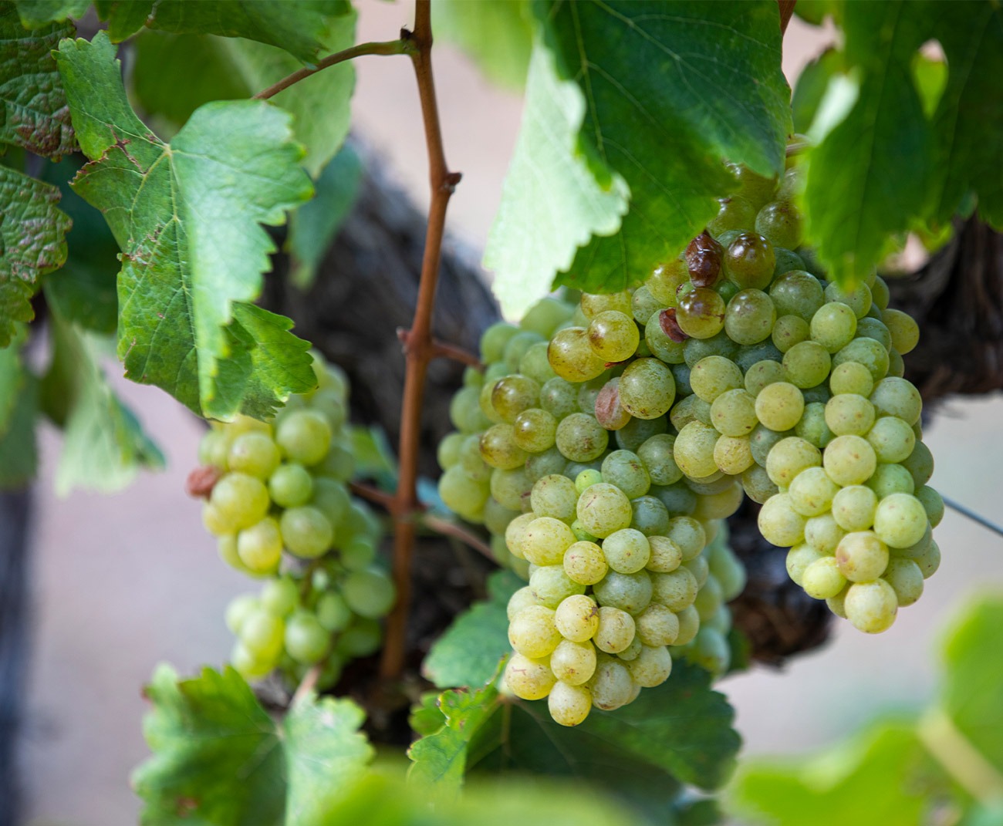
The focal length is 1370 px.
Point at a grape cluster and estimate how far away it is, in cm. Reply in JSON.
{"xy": [298, 535], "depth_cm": 42.1}
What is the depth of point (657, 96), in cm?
32.2
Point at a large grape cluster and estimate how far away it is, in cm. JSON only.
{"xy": [684, 453], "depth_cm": 32.8}
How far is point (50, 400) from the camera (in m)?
0.60
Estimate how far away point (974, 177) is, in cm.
31.3
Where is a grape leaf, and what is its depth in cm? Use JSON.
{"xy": [193, 237], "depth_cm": 33.7}
